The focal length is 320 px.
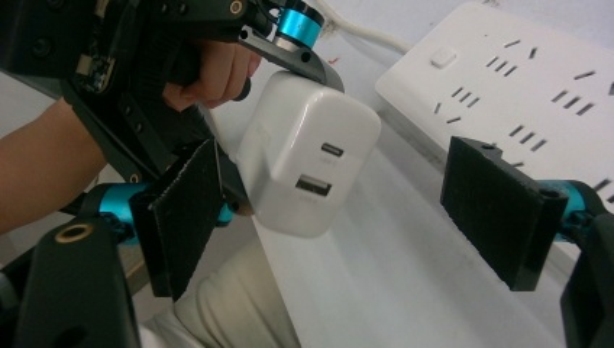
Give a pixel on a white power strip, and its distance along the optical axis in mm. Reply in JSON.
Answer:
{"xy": [522, 87], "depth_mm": 164}

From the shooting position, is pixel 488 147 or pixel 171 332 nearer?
pixel 488 147

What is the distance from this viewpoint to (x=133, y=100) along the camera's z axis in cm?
14.3

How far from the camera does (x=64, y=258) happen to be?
0.195ft

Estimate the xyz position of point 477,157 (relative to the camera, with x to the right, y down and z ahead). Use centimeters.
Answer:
(5.1, -0.5, 9.4)

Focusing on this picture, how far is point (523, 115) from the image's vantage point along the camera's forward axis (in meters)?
0.158

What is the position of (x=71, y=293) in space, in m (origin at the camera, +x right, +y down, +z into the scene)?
(-0.039, 0.020, 0.052)

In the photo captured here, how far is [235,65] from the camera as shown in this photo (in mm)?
191

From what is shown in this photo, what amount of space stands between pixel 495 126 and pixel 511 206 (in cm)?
10.1

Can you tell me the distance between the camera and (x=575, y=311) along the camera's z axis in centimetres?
6.6

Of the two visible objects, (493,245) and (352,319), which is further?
(352,319)

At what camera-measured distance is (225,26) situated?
0.424ft

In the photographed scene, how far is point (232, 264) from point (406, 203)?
0.278 meters

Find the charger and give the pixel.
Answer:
(307, 152)

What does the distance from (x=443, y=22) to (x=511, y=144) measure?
105 millimetres

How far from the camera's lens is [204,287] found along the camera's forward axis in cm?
40.2

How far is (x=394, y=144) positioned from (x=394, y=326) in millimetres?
121

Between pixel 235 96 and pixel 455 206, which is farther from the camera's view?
pixel 235 96

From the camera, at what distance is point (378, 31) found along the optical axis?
290mm
